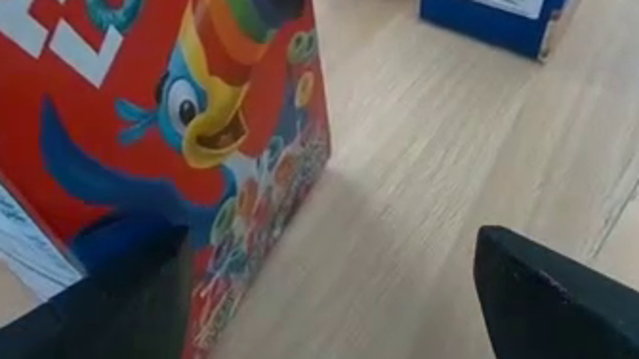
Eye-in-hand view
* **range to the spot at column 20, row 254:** 0.107 m
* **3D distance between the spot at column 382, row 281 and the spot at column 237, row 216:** 0.043 m
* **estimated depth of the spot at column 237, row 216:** 0.128 m
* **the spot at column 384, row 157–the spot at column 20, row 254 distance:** 0.097 m
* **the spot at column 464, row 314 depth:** 0.146 m
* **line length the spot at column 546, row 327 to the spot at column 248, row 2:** 0.068 m
